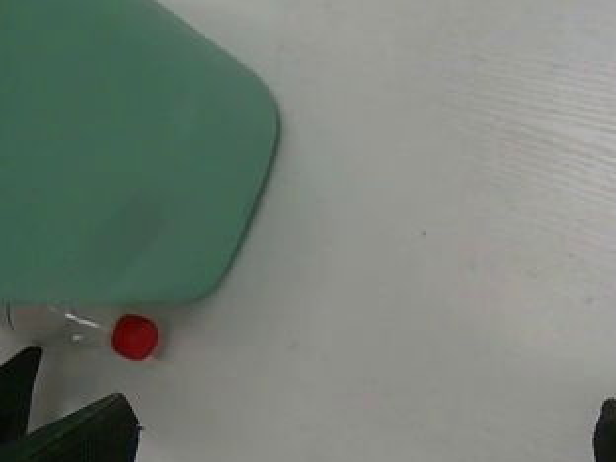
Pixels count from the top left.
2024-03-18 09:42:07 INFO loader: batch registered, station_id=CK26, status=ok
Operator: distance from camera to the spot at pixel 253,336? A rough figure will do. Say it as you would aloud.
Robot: twenty-two inches
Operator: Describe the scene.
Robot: A flat-looking object with rounded corners fills the upper left of a pale, wood-grained surface. A clear container with a coloured cap lies partly hidden beside its lower edge. Dark gripper parts show at the bottom corners, and the rest of the surface is mostly bare.
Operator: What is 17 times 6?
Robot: 17 times 6 is 102.
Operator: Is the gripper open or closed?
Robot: The gripper looks open, with its dark fingers far apart at the bottom corners.
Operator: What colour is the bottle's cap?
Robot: Red.
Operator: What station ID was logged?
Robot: The logged station ID is CK26.
